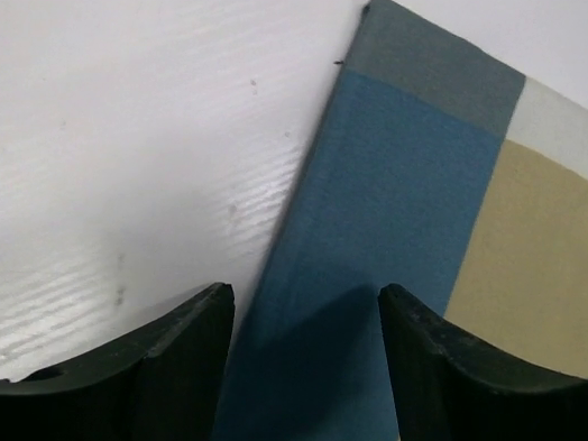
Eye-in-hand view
From the viewpoint of this photo, pixel (x=23, y=49) is 0.14 m away.
From the viewpoint of this photo, pixel (x=202, y=11) is 0.16 m away.
From the viewpoint of this photo, pixel (x=303, y=345) is 0.15 m away.
